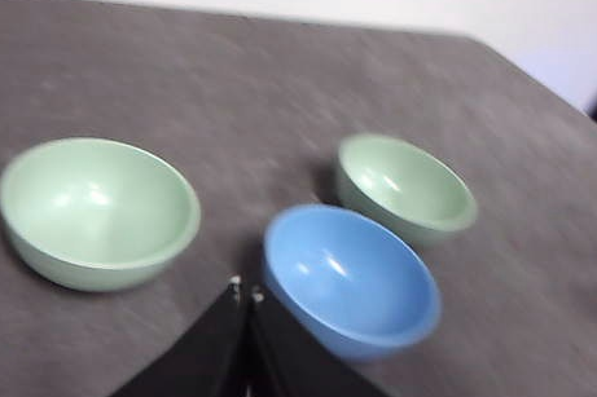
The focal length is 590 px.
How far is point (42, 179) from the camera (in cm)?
43.7
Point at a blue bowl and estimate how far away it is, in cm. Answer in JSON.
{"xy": [350, 279], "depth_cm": 49.5}
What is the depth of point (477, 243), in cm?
62.0
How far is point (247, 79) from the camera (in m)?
0.75
